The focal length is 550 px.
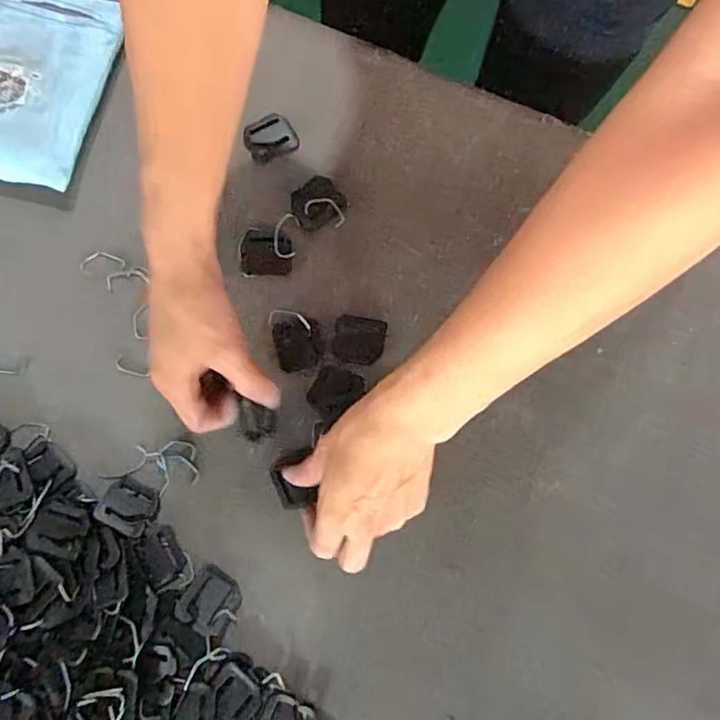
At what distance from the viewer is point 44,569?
0.369m

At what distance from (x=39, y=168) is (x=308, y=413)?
277 millimetres

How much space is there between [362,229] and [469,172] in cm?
9.8

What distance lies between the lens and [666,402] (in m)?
0.401

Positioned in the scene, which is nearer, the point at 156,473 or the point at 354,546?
the point at 354,546

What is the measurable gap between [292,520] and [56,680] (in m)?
0.181

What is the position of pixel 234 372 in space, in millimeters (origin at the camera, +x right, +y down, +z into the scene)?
(-75, 8, 330)

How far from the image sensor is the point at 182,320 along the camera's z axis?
312 mm

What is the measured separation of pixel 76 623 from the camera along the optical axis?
14.60 inches

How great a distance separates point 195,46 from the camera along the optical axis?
0.267 m

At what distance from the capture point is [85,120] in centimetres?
43.5

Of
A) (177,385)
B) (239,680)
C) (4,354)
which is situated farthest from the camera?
(4,354)

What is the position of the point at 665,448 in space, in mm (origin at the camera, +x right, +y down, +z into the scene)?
(220, 64, 398)

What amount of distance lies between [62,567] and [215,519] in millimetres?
104

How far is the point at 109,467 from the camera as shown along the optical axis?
1.321 ft

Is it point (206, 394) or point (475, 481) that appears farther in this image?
point (475, 481)

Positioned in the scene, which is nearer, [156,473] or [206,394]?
[206,394]

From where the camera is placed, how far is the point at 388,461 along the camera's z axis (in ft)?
1.024

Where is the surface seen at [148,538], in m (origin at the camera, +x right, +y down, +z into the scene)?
(-0.148, 0.126, 0.388)

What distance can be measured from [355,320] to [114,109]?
266 millimetres

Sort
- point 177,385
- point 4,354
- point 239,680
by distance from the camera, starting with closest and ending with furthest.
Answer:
point 177,385, point 239,680, point 4,354

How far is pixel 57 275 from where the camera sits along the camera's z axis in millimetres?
425

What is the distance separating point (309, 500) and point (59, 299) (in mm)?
247
